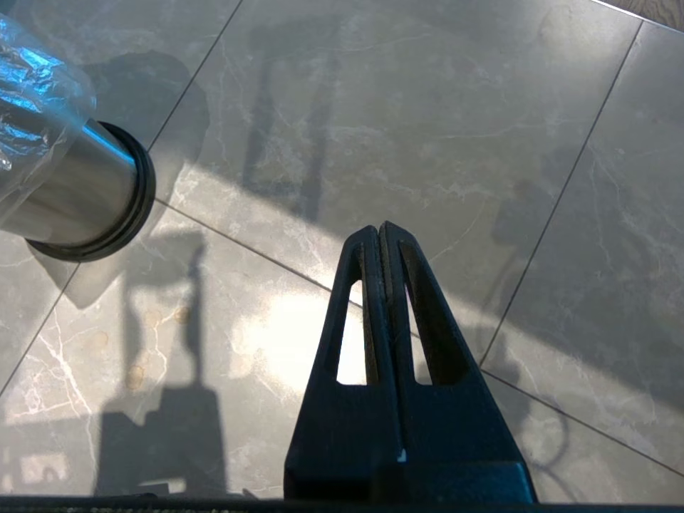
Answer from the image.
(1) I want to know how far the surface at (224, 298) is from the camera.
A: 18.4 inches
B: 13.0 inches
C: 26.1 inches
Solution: C
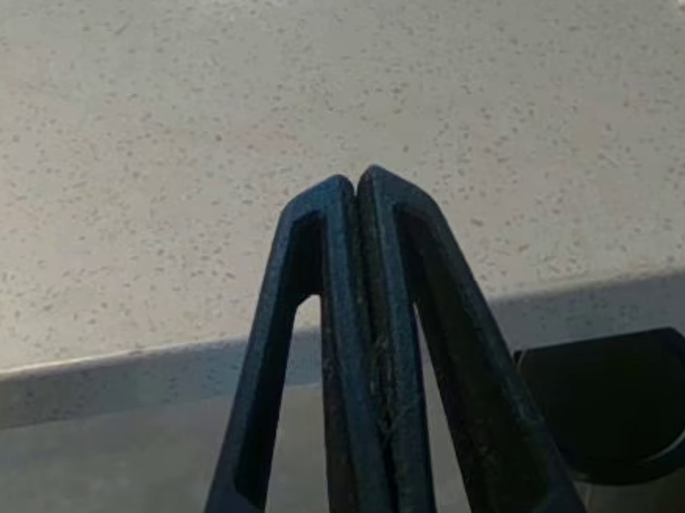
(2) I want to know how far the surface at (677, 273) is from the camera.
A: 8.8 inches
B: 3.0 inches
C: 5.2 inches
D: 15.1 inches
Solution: D
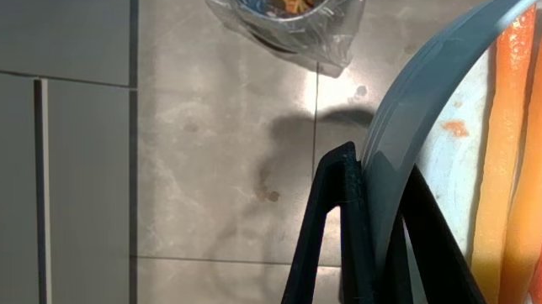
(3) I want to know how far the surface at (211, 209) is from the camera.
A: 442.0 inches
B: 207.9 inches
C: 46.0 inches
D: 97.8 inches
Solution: C
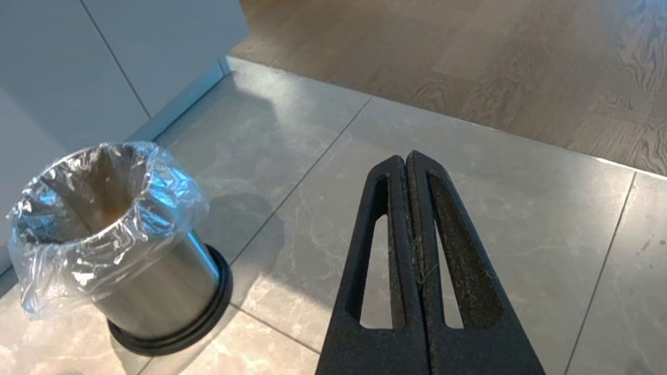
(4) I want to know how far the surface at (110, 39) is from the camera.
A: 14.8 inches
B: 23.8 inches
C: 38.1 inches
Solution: C
